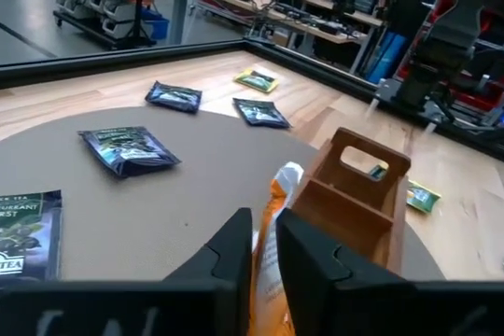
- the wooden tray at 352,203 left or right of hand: right
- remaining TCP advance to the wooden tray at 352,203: 4 in
